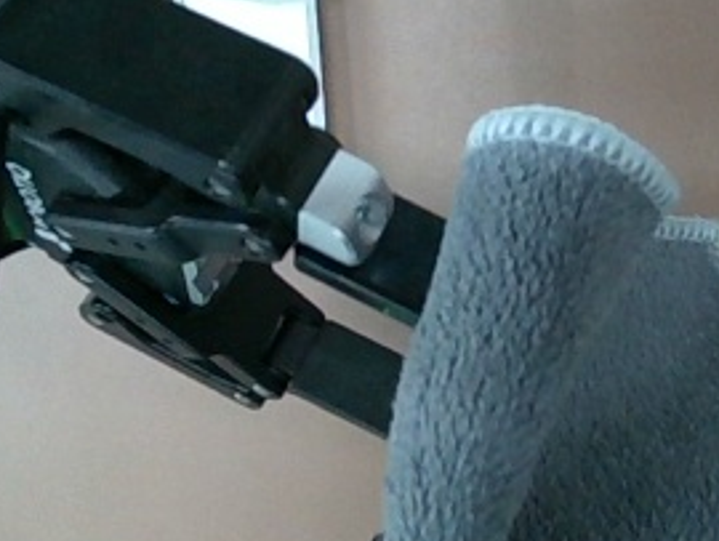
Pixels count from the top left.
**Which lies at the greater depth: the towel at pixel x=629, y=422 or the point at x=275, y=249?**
point at x=275, y=249

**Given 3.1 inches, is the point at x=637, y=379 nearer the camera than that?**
no

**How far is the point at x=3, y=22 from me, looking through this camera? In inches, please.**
9.3

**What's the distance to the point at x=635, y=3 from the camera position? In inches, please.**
18.0

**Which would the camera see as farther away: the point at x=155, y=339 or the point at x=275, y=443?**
point at x=275, y=443

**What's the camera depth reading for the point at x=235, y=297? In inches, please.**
13.5

